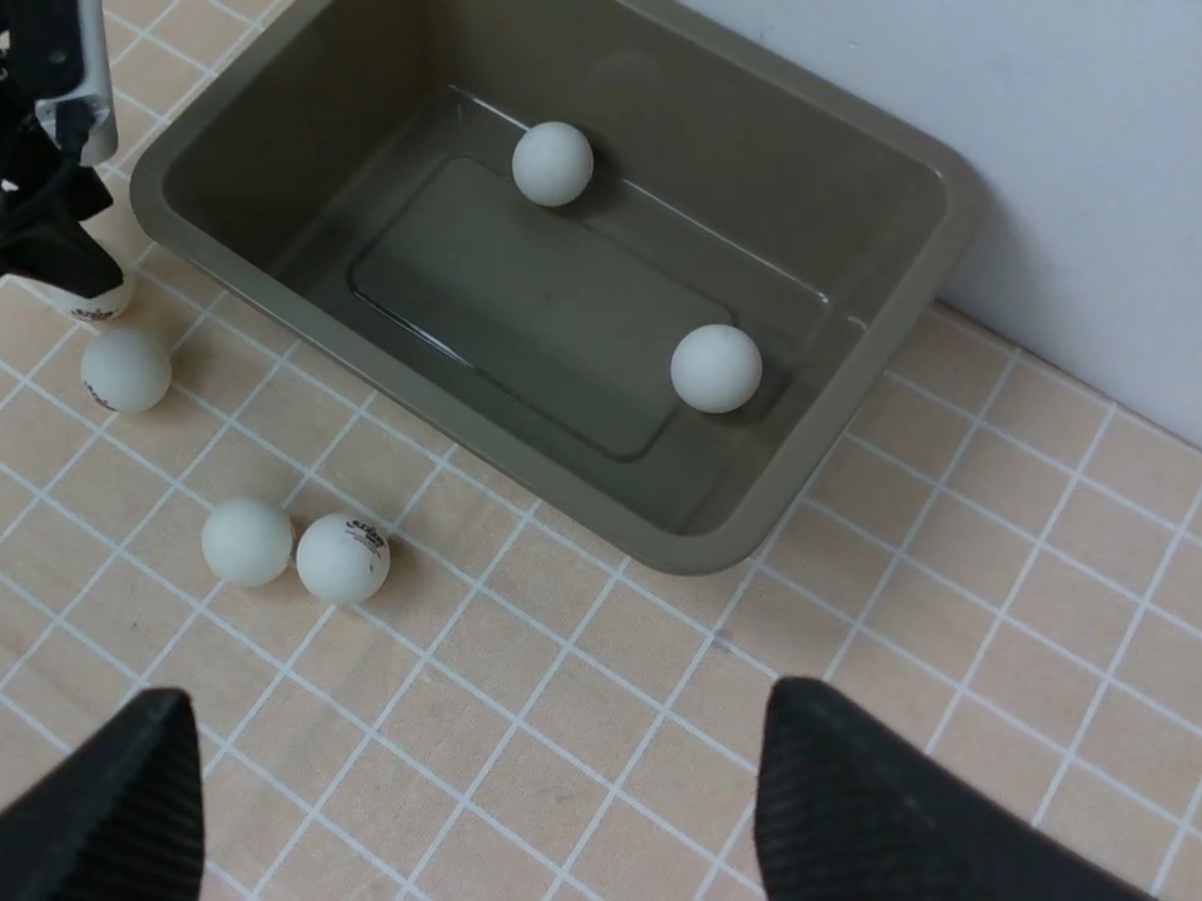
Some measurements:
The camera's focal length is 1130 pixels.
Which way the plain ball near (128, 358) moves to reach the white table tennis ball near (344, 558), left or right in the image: right.
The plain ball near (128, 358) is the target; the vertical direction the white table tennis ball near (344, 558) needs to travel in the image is up.
